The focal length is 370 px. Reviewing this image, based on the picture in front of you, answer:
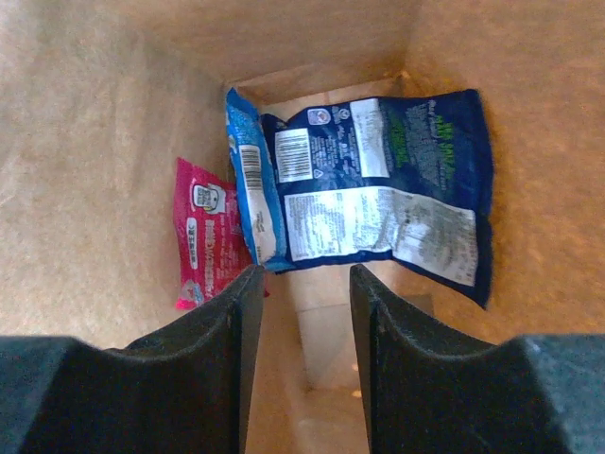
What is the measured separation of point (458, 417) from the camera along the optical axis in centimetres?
4.9

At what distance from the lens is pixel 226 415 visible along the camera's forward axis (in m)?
0.08

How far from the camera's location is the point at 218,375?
0.07m

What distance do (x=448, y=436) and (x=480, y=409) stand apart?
0.52 inches

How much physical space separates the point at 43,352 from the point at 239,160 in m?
0.21

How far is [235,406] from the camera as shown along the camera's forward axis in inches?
3.55

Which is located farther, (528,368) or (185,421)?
(185,421)

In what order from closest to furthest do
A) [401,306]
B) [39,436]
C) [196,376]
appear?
[39,436] → [196,376] → [401,306]

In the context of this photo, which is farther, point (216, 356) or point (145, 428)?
point (216, 356)

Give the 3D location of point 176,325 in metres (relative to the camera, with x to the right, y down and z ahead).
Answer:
(-0.031, 0.022, 0.086)

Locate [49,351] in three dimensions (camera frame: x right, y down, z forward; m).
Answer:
(-0.024, 0.011, 0.034)

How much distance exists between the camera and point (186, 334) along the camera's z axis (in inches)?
3.15

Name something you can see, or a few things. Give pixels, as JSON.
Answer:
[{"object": "dark blue packet", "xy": [379, 203]}]

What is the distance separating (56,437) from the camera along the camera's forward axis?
0.03m

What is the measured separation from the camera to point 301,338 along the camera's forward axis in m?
0.33

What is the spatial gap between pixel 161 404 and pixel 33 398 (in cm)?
2.5

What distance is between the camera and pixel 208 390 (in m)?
0.07
